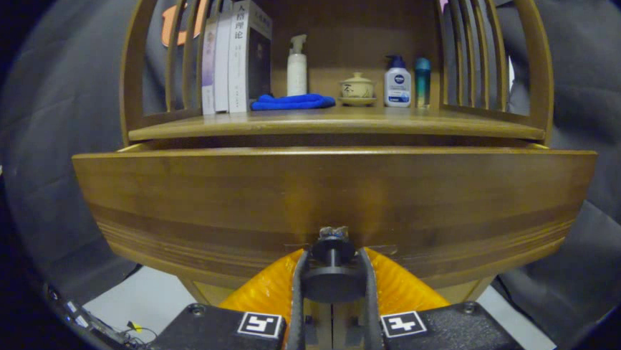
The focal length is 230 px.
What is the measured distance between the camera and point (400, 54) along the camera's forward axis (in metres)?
0.45

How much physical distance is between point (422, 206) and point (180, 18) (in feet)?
1.53

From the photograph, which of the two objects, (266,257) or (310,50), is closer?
(266,257)

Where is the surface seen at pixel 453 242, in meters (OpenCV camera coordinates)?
(0.103, 0.059, 0.140)

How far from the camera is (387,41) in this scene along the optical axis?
0.44 meters

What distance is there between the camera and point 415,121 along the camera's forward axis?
0.613ft

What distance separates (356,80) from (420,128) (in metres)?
0.30

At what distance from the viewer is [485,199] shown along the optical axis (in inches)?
5.00

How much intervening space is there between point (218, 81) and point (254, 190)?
34.0cm

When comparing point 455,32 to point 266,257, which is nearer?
point 266,257

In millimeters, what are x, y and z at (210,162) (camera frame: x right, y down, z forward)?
(-65, -8, 139)

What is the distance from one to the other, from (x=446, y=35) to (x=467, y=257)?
550 mm

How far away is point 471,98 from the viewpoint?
341 mm

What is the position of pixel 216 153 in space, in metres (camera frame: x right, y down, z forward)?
(-0.060, -0.014, 0.137)

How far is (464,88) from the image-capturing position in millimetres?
366

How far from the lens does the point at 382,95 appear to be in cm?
50.0

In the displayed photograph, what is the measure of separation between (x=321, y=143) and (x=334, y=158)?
77mm

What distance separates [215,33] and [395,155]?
433mm

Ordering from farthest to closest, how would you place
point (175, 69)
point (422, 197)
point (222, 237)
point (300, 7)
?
point (300, 7)
point (175, 69)
point (222, 237)
point (422, 197)

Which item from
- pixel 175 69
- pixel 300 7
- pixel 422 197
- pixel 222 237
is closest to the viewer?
pixel 422 197

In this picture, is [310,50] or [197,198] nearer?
[197,198]

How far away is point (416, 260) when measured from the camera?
0.15 meters

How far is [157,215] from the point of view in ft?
0.53
